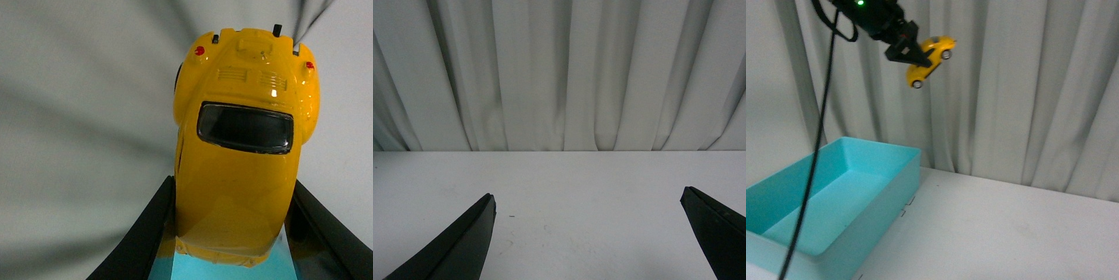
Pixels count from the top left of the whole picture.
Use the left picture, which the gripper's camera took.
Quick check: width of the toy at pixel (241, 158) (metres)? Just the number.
0.034
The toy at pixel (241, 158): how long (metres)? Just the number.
0.075
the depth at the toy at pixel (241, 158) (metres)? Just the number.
0.073
